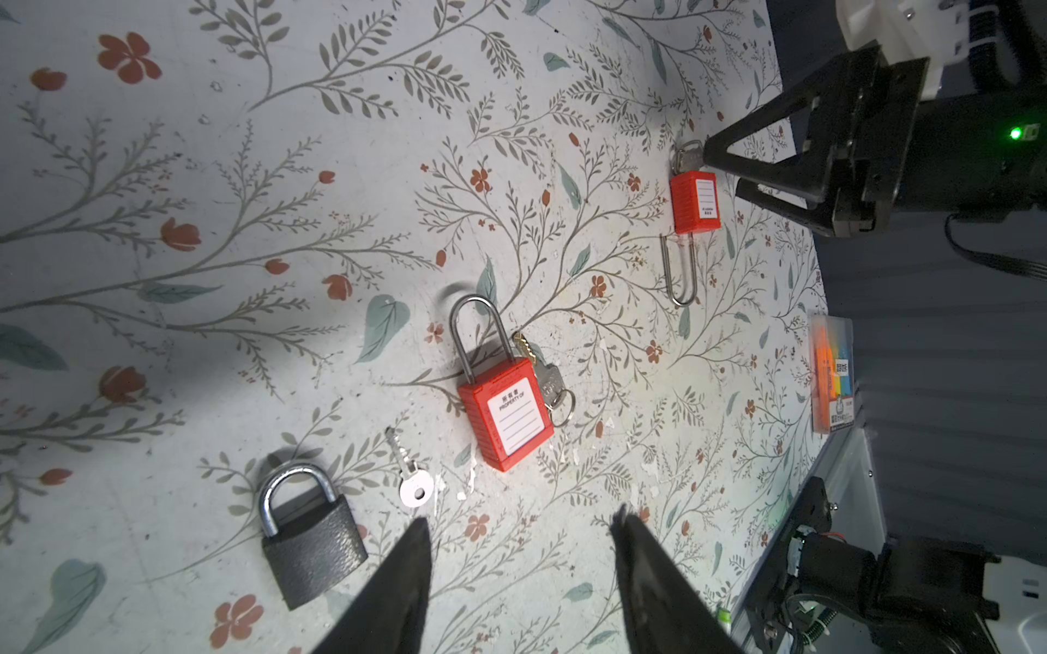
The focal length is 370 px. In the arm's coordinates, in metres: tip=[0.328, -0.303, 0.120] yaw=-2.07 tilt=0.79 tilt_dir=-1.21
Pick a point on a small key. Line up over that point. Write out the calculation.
Small key: pixel (410, 475)
Going straight down, the gripper lands at: (401, 459)
Gap right in the picture ~ 0.004 m
Gap up in the picture ~ -0.008 m
Picture right, in the arm's axes = (cos(yaw), sin(yaw)) = (cos(-2.07), sin(-2.07)) = (-0.479, -0.878)
Picture up, in the arm's axes = (-sin(yaw), cos(yaw)) = (0.878, -0.479)
Move = gap right * picture right + gap up * picture up = 0.004 * (-0.479, -0.878) + (-0.008) * (0.878, -0.479) = (-0.009, 0.000) m
Goal = tip + move = (0.328, -0.303) + (-0.009, 0.000) = (0.319, -0.303) m
Distance to move = sqrt((-0.009)**2 + 0.000**2) = 0.009 m
Lined up to begin with (within 0.02 m)? 0.009 < 0.02, so yes
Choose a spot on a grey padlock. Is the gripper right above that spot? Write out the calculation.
Grey padlock: pixel (312, 543)
Going straight down, the gripper lands at: (401, 459)
Gap right in the picture ~ -0.038 m
Gap up in the picture ~ -0.024 m
Picture right, in the arm's axes = (cos(yaw), sin(yaw)) = (cos(-2.07), sin(-2.07)) = (-0.479, -0.878)
Picture up, in the arm's axes = (-sin(yaw), cos(yaw)) = (0.878, -0.479)
Move = gap right * picture right + gap up * picture up = -0.038 * (-0.479, -0.878) + (-0.024) * (0.878, -0.479) = (-0.003, 0.045) m
Goal = tip + move = (0.328, -0.303) + (-0.003, 0.045) = (0.325, -0.258) m
Distance to move = sqrt((-0.003)**2 + 0.045**2) = 0.045 m
Lined up (within 0.02 m)? 0.045 >= 0.02, so no
